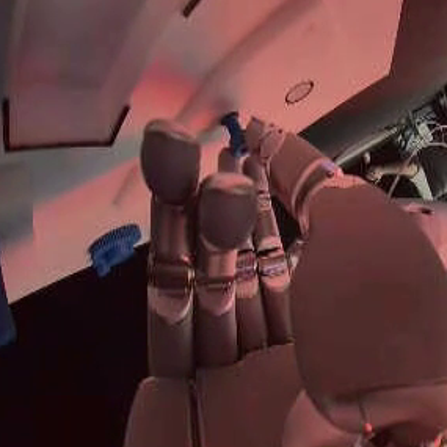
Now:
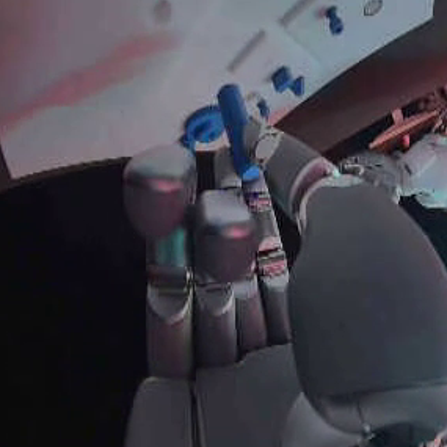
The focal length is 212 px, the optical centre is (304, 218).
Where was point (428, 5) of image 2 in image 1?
[386, 62]
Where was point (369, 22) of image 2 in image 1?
[300, 103]
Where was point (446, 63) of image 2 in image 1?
[406, 102]
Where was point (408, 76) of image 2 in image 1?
[363, 123]
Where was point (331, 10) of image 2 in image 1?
[230, 117]
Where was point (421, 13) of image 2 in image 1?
[376, 71]
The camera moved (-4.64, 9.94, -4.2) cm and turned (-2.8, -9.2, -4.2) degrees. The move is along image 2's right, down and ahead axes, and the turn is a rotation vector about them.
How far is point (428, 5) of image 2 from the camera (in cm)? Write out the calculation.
Match in image 1: (386, 62)
Lens distortion: too large to triangulate
Depth by eye ~ 19.1 cm
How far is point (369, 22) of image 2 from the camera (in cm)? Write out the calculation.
Match in image 1: (300, 103)
Lens distortion: too large to triangulate
Depth by eye ~ 19.9 cm
